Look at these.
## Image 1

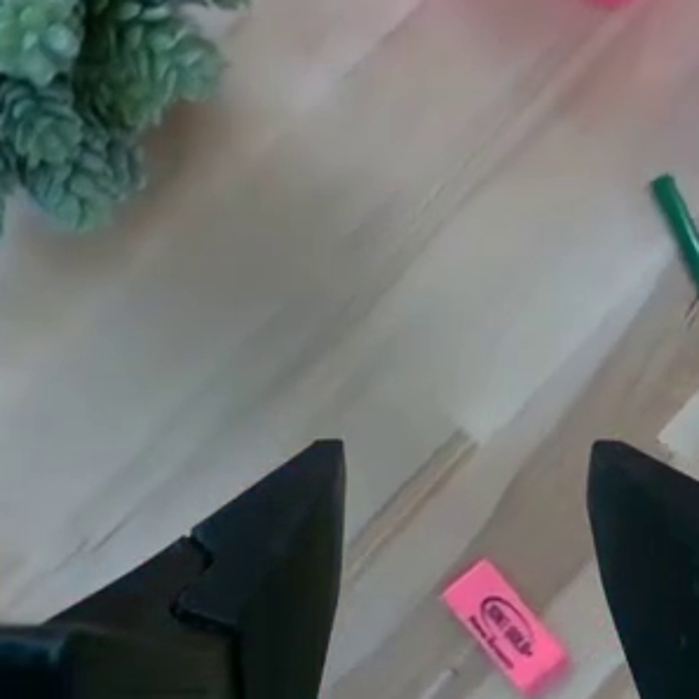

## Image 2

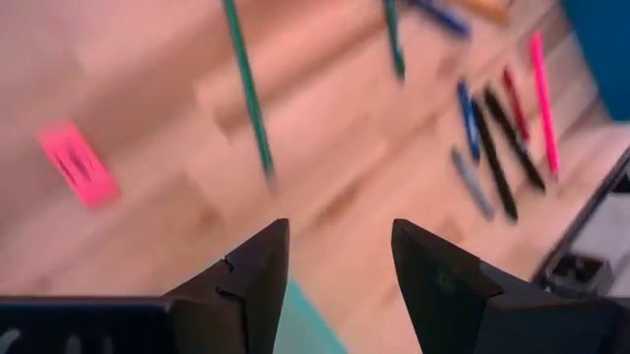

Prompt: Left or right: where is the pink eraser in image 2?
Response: left

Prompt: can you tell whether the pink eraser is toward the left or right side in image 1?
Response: right

